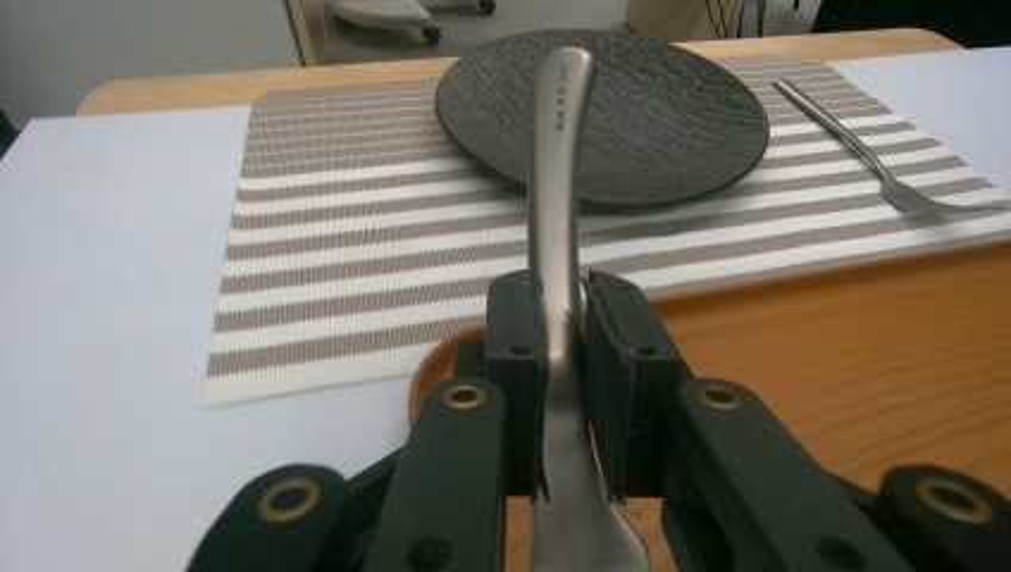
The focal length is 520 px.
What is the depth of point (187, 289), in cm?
24.2
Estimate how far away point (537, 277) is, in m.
0.10
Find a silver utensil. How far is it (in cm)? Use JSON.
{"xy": [912, 201], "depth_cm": 30.6}
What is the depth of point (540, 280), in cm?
10.2
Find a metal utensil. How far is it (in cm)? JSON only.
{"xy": [585, 537], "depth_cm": 7.7}
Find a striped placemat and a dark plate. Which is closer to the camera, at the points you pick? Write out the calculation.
Striped placemat: pixel (377, 232), depth ≈ 27.2 cm
Dark plate: pixel (675, 132), depth ≈ 32.8 cm
Comparison: 27.2 < 32.8
Closer to the camera: striped placemat
